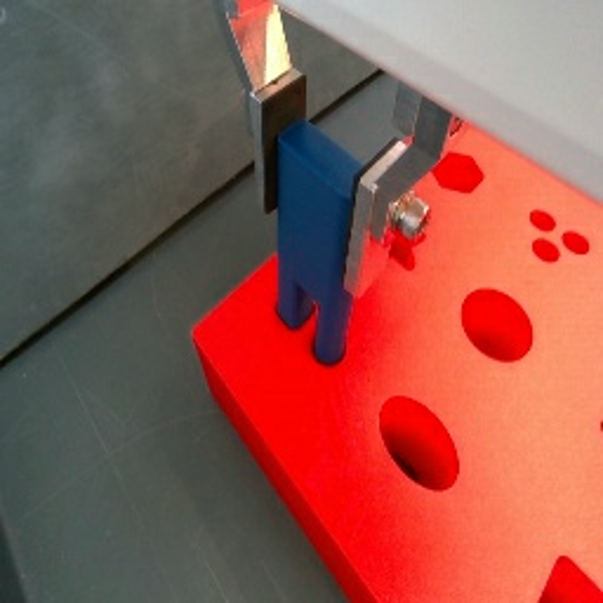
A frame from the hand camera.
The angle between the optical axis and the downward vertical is 39°.
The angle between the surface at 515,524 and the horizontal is 0°.
